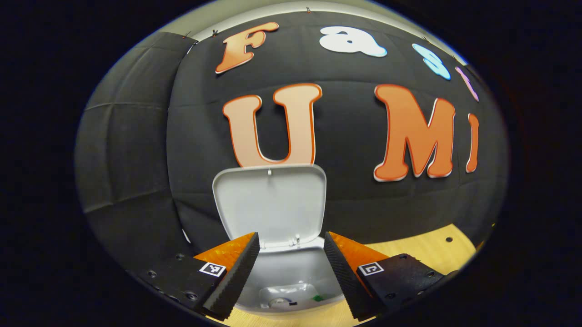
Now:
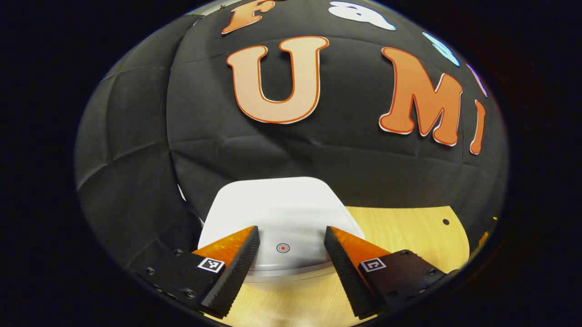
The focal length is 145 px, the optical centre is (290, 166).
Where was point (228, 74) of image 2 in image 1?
[226, 127]
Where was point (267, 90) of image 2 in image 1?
[265, 148]
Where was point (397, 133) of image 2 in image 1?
[392, 180]
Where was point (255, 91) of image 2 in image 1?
[253, 150]
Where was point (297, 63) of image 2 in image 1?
[292, 120]
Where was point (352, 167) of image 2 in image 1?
[350, 216]
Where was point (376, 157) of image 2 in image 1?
[373, 204]
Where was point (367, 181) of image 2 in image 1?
[366, 225]
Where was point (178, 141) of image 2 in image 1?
[180, 192]
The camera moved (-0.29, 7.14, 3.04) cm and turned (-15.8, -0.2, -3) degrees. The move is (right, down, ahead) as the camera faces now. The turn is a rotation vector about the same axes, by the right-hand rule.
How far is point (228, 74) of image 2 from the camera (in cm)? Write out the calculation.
Match in image 1: (226, 127)
Lens distortion: too large to triangulate
Estimated depth: about 36.6 cm
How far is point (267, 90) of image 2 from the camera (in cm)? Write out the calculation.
Match in image 1: (265, 148)
Lens distortion: too large to triangulate
Estimated depth: about 37.1 cm
